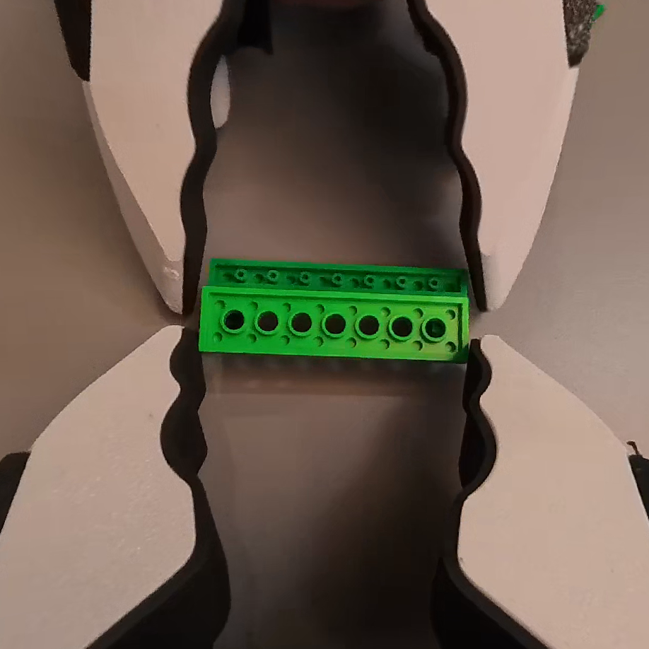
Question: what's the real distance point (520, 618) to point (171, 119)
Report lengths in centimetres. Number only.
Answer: 11.5

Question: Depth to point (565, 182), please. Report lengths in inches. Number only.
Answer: 6.7

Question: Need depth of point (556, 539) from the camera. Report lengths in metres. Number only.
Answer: 0.073

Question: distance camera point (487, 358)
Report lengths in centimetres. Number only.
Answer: 11.3

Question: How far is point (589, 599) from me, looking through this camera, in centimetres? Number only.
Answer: 6.4

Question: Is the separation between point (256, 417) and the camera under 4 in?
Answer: no

